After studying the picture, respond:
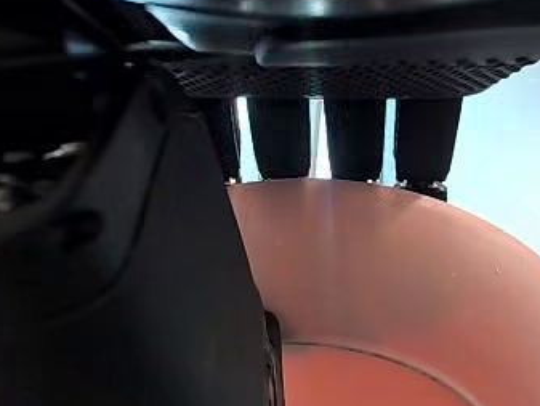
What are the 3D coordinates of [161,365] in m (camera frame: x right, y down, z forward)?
(-0.013, 0.019, 0.063)

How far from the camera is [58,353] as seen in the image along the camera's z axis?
59 mm

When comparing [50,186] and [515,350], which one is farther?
[515,350]

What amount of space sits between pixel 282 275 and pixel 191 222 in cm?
4.9

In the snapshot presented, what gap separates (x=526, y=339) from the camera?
0.353 feet

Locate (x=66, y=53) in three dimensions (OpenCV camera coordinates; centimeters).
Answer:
(-2.2, -1.6, 5.6)

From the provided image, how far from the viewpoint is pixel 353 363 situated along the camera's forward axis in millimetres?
126

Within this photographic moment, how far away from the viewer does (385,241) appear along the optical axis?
10.9cm

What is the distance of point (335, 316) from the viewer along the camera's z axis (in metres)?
0.108

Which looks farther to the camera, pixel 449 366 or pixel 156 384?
pixel 449 366

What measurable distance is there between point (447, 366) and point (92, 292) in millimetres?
84

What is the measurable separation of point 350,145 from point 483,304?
0.050 meters

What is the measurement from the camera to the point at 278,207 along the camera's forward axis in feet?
0.378

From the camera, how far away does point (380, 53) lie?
0.061 m

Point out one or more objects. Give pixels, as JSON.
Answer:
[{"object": "pink bowl", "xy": [422, 389]}]

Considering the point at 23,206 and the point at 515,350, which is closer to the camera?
the point at 23,206

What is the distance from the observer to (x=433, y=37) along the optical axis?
5.7 centimetres

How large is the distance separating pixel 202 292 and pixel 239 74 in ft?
0.107
